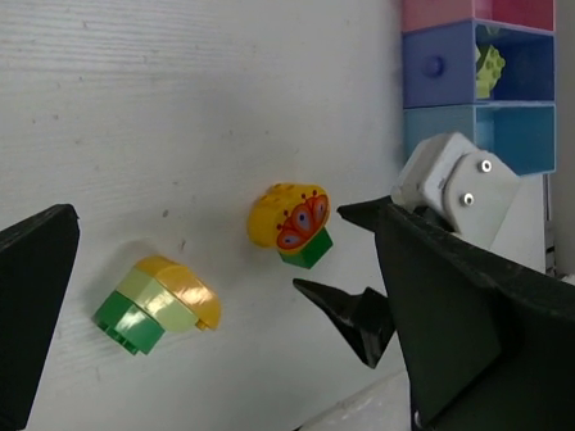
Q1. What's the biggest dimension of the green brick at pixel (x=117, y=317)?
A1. End to end, the green brick at pixel (x=117, y=317) spans about 0.043 meters.

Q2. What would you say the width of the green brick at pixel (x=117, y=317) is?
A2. To fit around the green brick at pixel (x=117, y=317), the fingers should spread 0.024 meters.

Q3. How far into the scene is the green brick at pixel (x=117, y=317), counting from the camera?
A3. The green brick at pixel (x=117, y=317) sits 0.308 meters from the camera.

